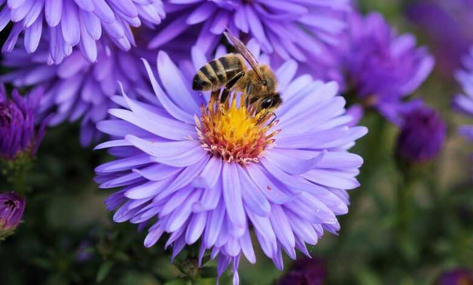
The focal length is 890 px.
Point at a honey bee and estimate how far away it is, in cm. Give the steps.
Position in the image: (239, 78)
Edge pixels: (205, 63), (280, 96)
Span in pixels = sqrt((280 - 205)**2 + (96 - 63)**2) = 82 px
Actual span ~ 1.2 cm
Distance = focal length * actual span / span in pixels = 890 * 1.2 / 82 = 13.0 cm
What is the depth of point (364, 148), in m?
0.189
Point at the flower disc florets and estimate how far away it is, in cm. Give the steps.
Position in the image: (234, 131)
Edge pixels: (196, 118), (272, 144)
Span in pixels = sqrt((272 - 196)**2 + (144 - 118)**2) = 80 px
Actual span ~ 1.2 cm
Distance = focal length * actual span / span in pixels = 890 * 1.2 / 80 = 13.3 cm
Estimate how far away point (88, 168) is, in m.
0.169
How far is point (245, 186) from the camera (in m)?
0.126
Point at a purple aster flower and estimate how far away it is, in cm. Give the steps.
Position in the image: (381, 65)
Edge pixels: (355, 13), (399, 122)
Span in pixels = sqrt((399 - 355)**2 + (122 - 13)**2) = 118 px
Actual span ~ 2.2 cm
Distance = focal length * actual span / span in pixels = 890 * 2.2 / 118 = 16.6 cm
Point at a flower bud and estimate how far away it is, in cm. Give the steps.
Position in the image: (421, 136)
Edge pixels: (410, 162), (431, 108)
Span in pixels = sqrt((431 - 410)**2 + (162 - 108)**2) = 58 px
Actual span ~ 1.0 cm
Distance = focal length * actual span / span in pixels = 890 * 1.0 / 58 = 15.3 cm
